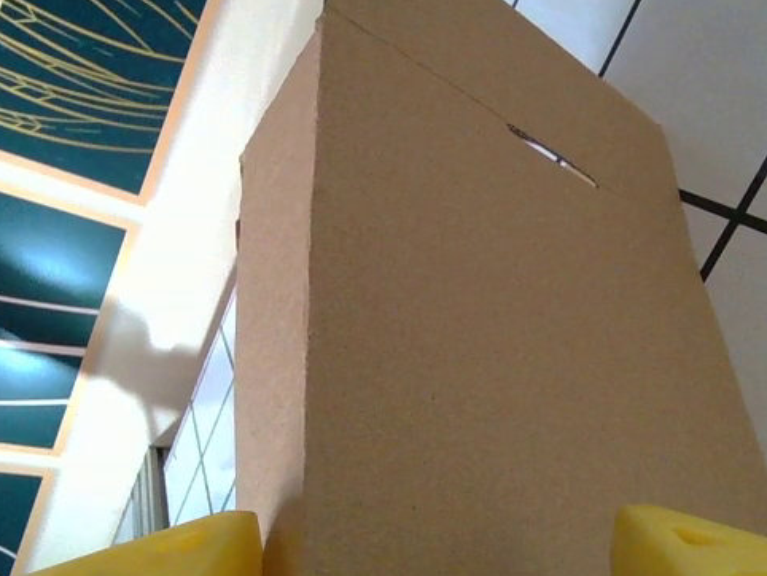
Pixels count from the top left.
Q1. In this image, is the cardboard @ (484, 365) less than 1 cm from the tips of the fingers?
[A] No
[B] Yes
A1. A

